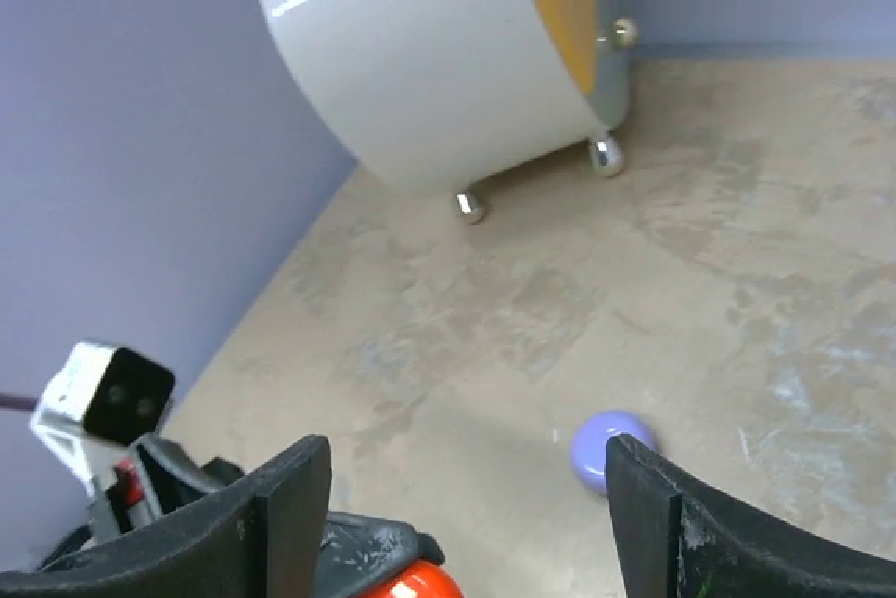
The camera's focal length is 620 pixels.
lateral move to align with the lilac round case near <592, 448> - 7.1 cm to the right.
